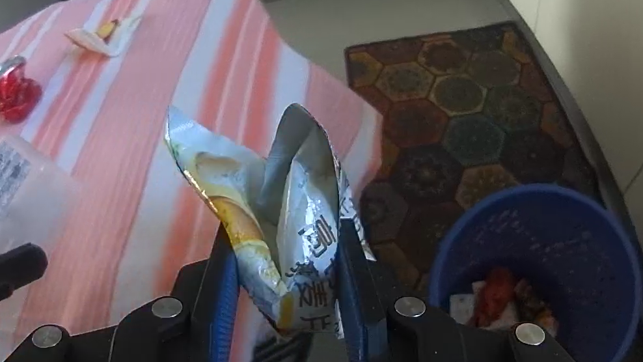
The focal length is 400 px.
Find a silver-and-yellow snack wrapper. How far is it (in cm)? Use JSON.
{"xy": [263, 219], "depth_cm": 11.2}
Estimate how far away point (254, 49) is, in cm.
31.0
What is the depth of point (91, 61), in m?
0.38
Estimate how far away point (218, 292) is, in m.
0.08
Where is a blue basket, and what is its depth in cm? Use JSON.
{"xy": [552, 236], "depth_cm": 41.6}
